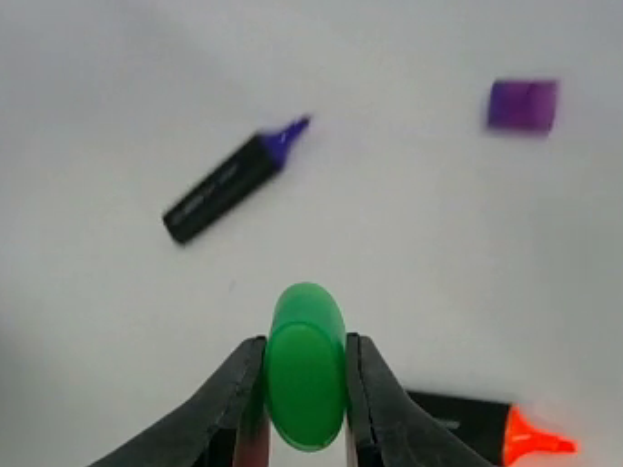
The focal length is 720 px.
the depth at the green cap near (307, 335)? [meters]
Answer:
I'd estimate 0.131 m.
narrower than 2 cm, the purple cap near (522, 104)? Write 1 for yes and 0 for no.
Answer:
0
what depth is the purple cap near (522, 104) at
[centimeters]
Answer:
33.9 cm or so.
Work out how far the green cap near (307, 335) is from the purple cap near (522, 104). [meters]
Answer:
~0.244 m
